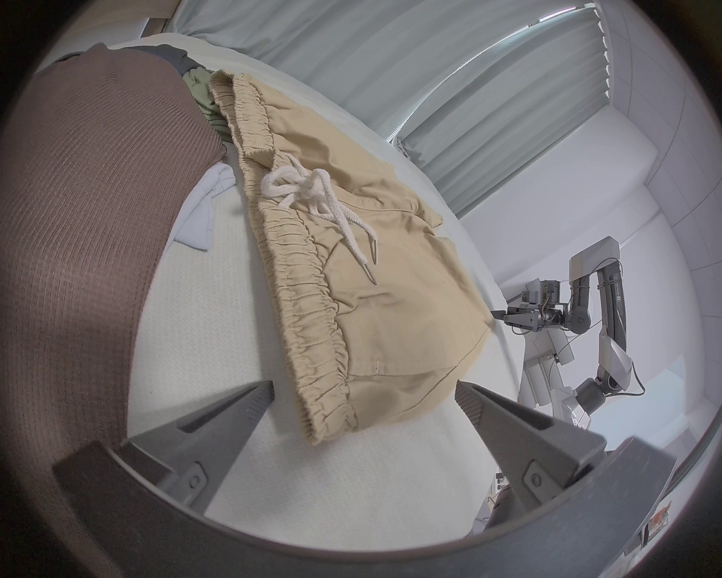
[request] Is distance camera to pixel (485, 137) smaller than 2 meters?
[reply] Yes.
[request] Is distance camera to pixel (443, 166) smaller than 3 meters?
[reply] Yes.
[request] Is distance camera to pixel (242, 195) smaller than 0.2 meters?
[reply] Yes.
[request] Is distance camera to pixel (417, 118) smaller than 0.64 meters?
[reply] No.
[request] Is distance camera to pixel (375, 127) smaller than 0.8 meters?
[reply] No.
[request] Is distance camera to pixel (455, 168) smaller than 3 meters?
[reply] Yes.
